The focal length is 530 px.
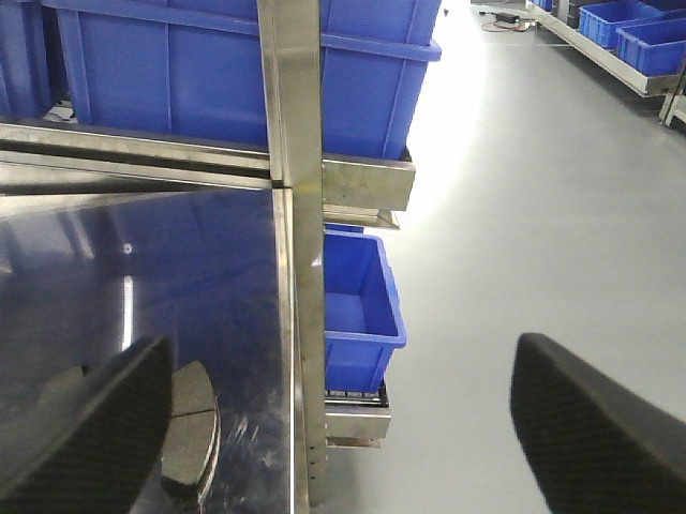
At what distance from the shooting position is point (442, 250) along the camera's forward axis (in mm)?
2180

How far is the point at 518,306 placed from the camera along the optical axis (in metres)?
1.912

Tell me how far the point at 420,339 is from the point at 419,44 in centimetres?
122.4

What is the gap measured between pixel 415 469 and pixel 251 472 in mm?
1061

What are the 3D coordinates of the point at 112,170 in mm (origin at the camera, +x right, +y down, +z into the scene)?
(-284, -88, 660)

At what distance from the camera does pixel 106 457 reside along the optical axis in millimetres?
90

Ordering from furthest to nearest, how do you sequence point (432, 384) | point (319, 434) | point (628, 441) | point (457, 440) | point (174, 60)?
point (432, 384) → point (457, 440) → point (319, 434) → point (174, 60) → point (628, 441)

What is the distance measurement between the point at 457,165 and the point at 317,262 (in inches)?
87.37

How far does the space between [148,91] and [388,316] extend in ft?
2.370

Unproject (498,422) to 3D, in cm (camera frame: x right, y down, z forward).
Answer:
(41.3, 47.5, 139.8)

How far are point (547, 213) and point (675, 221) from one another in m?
0.574

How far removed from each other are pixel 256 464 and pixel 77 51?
21.28 inches

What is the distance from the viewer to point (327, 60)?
0.684m

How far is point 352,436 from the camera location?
3.707 ft

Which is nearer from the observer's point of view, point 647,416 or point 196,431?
point 647,416

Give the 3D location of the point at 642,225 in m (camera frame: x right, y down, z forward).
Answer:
(1.341, -0.073, 2.376)

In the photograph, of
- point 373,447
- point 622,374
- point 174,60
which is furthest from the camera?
point 622,374

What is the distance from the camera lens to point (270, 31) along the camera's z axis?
1.823 ft

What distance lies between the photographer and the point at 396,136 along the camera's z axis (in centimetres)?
75.6

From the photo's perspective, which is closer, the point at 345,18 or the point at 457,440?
the point at 345,18

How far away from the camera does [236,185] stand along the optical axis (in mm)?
686

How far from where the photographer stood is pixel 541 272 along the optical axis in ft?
6.827

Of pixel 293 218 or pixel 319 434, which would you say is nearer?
pixel 293 218
